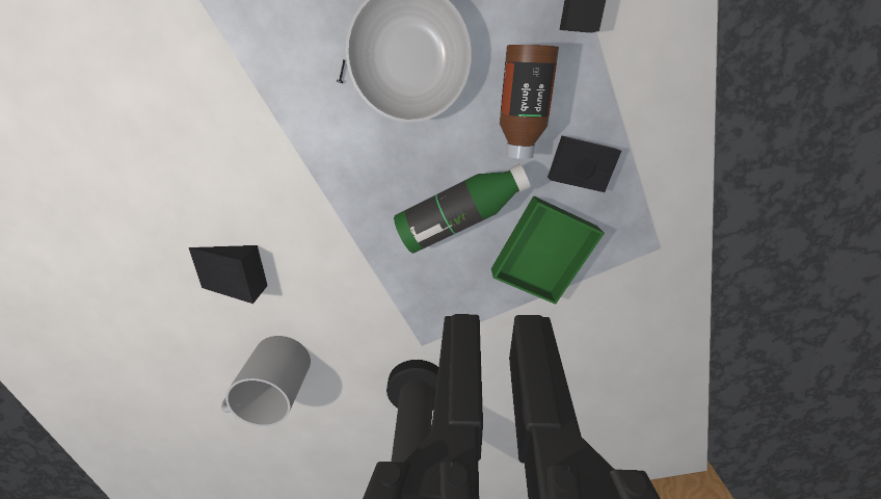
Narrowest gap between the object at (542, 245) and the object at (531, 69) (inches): 2.1
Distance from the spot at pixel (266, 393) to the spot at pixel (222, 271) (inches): 7.7
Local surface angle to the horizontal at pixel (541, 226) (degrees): 0
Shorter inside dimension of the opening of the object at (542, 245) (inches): 3.4
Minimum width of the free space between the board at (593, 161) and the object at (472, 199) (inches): 1.0
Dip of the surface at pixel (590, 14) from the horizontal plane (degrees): 0
